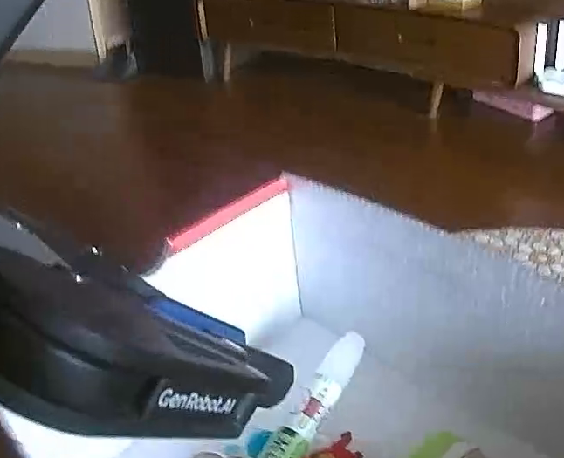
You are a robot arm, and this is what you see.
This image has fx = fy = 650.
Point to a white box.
(511, 342)

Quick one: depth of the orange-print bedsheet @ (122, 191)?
I can't spot any orange-print bedsheet.

